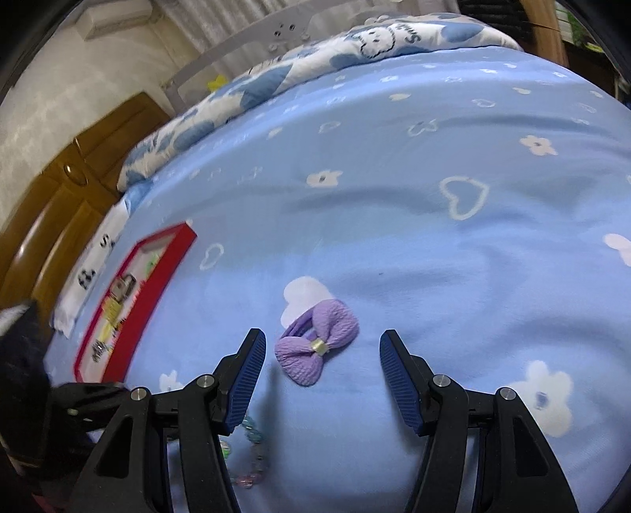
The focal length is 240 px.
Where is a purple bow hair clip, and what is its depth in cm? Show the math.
Pixel: (329, 324)
Endpoints: (286, 372), (346, 305)
Size in the image = sqrt((346 - 286)^2 + (372 - 305)^2) = 90 px
Physical size ≈ 4.8 cm
Depth = focal length * physical size / size in the image = 240 * 4.8 / 90 = 12.8 cm
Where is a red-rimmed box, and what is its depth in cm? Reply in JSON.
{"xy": [150, 253], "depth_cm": 35.3}
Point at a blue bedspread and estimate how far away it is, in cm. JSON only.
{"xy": [450, 193], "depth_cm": 15.6}
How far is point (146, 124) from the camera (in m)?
1.062
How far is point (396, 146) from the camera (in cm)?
22.1
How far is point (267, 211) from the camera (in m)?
0.244
